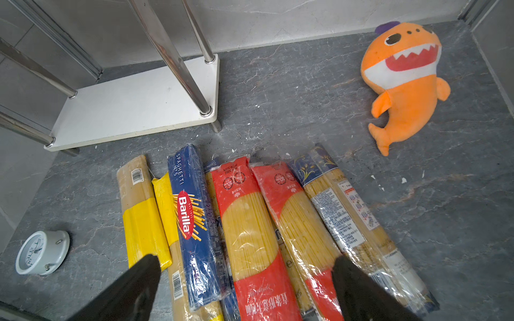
<question>To grasp the blue Barilla pack at (207, 282), what opening width is needed? In cm, please.</question>
<answer>My estimate is 6.6 cm.</answer>
<question>The orange plush shark at (400, 59) or the small white alarm clock at (41, 254): which one is nearer the camera?</question>
<answer>The orange plush shark is the nearer one.</answer>
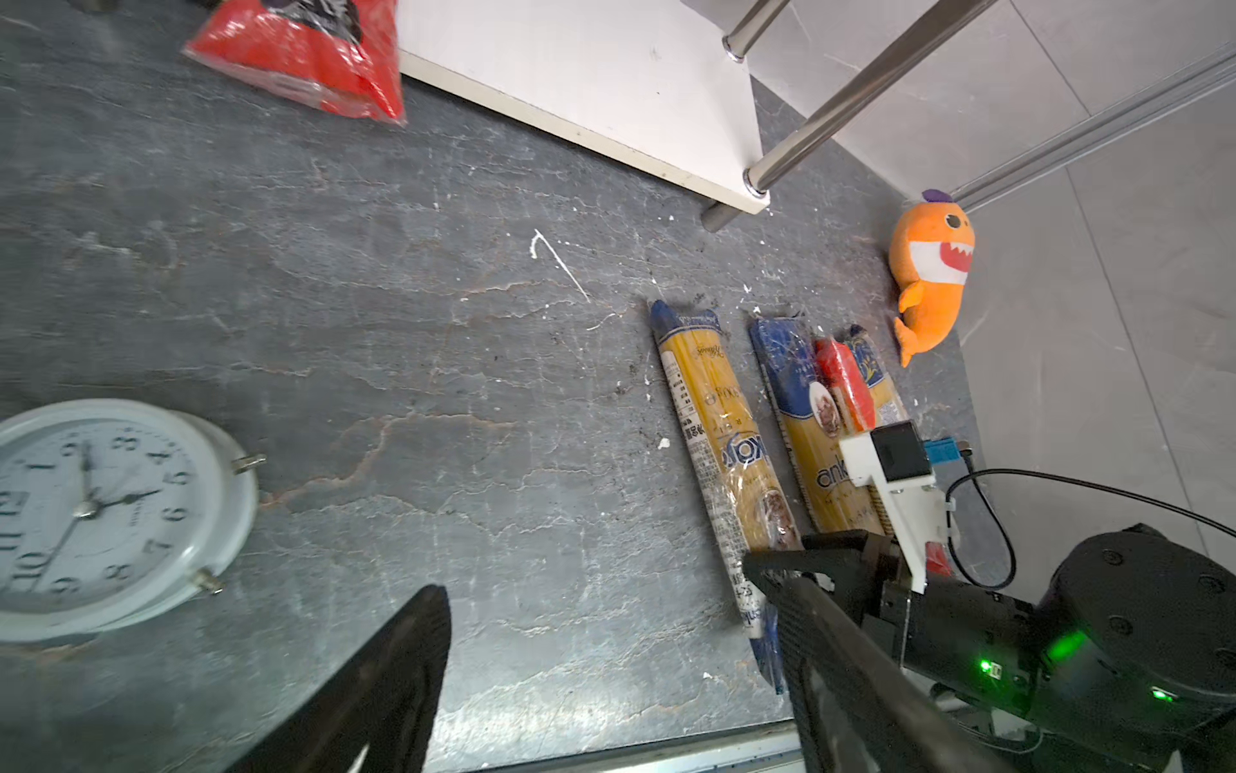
<question>The white clock at (126, 481) or the orange plush shark at (933, 237): which one is nearer the camera?</question>
<answer>The white clock is the nearer one.</answer>
